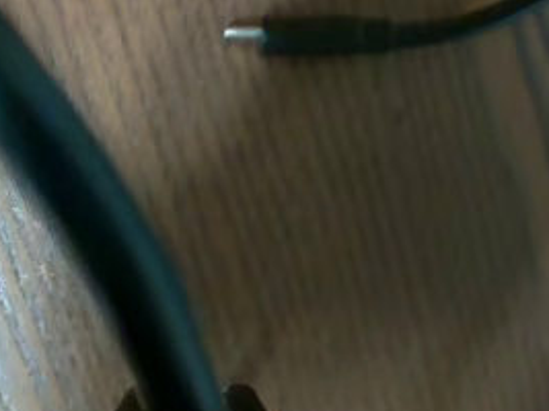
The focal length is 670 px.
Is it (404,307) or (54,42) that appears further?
(404,307)

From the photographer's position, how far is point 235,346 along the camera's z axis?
0.138 metres

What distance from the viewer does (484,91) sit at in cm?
15.0

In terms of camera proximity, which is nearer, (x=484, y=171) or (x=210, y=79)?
(x=210, y=79)

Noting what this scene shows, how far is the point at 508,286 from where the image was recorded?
15.8 centimetres

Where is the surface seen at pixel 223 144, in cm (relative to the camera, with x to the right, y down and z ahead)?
(-1.1, -1.2, 13.3)

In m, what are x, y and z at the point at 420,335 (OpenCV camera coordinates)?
(0.031, 0.029, 0.152)

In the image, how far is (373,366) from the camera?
5.86 inches

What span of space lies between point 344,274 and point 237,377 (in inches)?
1.22

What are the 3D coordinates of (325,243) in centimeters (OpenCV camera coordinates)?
(1.0, 0.8, 14.2)

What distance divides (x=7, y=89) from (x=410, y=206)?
0.086 meters

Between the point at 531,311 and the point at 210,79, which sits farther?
the point at 531,311

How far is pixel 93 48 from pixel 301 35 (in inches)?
1.62

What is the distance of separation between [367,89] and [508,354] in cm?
6.9

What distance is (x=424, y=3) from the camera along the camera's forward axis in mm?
144

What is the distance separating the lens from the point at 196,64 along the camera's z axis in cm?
12.9

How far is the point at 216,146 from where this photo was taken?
0.132 m

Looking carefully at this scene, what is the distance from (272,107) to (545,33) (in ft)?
0.214

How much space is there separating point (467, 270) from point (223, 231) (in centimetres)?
5.7

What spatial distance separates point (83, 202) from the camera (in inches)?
4.77

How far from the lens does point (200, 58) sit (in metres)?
0.130
